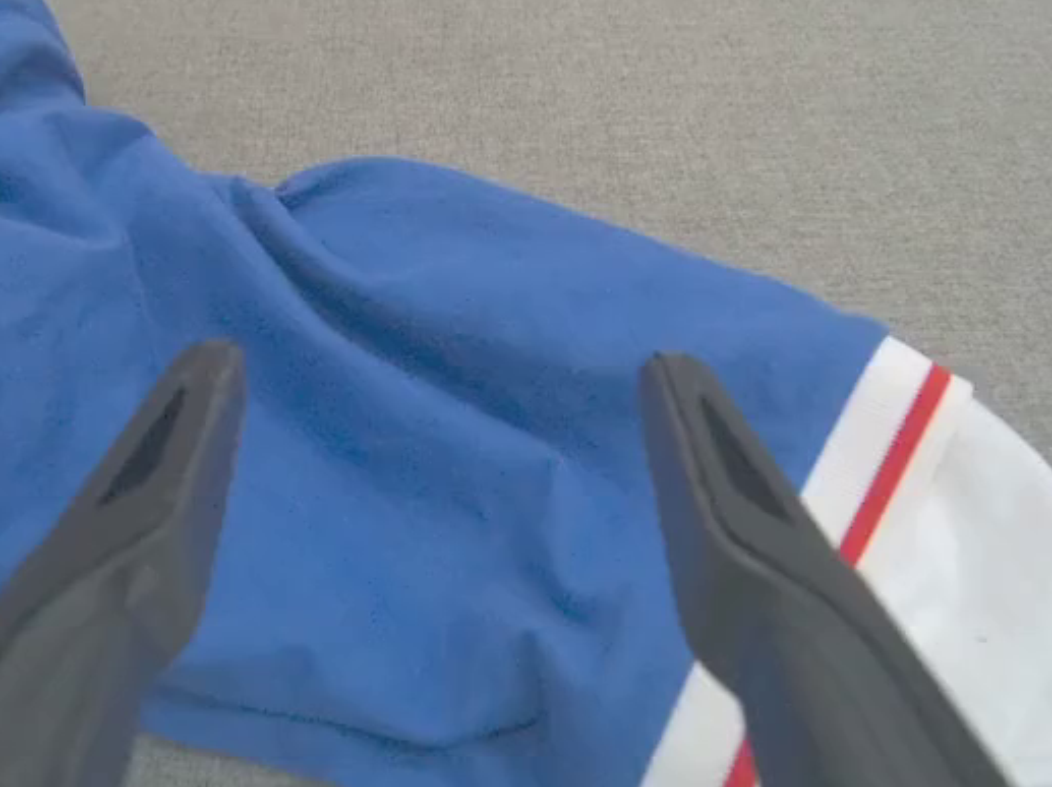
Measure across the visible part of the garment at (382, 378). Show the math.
Real size: about 14.0 cm
Edge pixels: (268, 764), (445, 170)
Size in the image = sqrt((445 - 268)^2 + (764 - 170)^2) = 620 px
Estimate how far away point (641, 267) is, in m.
0.223
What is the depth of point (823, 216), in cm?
28.0
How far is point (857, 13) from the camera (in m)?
0.351
